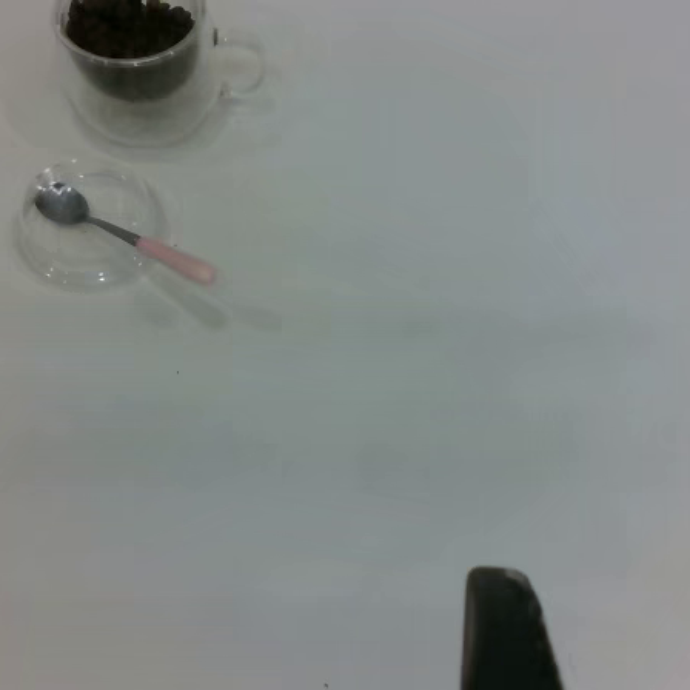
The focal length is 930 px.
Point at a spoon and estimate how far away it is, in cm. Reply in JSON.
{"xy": [59, 200], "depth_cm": 55.0}
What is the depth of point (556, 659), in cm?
44.4
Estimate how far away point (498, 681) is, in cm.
9.4
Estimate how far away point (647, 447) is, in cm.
49.6
